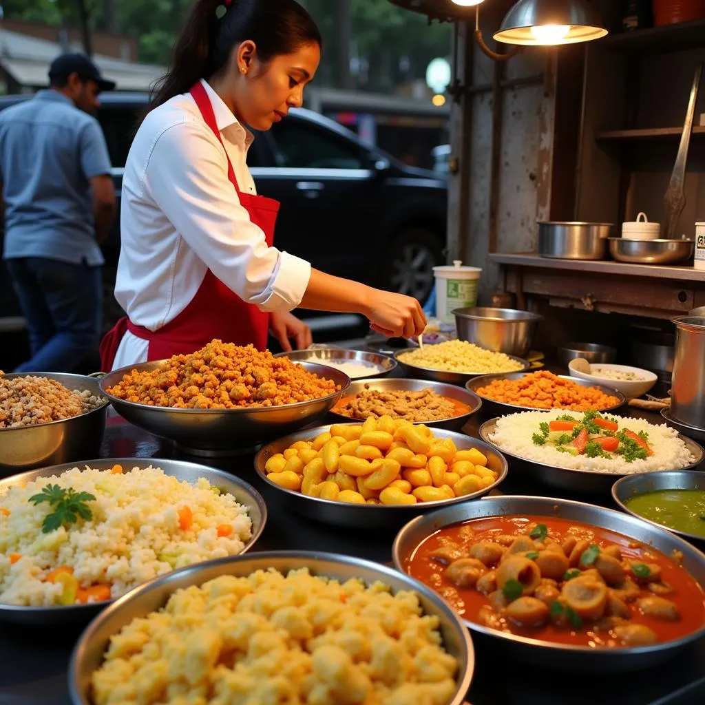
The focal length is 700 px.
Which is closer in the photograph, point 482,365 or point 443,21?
point 482,365

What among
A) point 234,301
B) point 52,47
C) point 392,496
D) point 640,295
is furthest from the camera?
point 52,47

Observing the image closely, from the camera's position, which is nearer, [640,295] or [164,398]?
[164,398]

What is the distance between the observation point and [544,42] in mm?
2719

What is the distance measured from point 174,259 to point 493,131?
258 centimetres

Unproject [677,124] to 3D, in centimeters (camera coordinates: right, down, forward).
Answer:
(172, -121, 372)

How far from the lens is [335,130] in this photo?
7059 mm

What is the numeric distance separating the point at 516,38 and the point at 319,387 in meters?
1.68

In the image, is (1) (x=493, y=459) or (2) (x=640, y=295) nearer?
(1) (x=493, y=459)

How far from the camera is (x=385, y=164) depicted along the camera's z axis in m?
7.55

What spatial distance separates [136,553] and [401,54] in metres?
23.2

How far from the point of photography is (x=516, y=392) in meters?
2.41

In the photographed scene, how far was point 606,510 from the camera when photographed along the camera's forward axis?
144cm

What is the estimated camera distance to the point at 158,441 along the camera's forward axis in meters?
2.05

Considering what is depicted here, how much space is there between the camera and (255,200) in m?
2.43

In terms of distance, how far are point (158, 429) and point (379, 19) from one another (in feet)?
71.5

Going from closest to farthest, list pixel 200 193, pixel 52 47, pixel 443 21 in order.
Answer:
1. pixel 200 193
2. pixel 443 21
3. pixel 52 47

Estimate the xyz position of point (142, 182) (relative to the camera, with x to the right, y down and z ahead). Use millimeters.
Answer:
(-652, -530, 2180)

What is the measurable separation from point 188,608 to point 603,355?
100 inches

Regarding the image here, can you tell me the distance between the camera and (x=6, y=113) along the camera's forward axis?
469 centimetres

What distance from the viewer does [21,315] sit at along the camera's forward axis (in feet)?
18.9

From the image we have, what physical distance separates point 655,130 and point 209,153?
237cm

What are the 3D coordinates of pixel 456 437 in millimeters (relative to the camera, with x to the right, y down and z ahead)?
(273, 222, 1833)
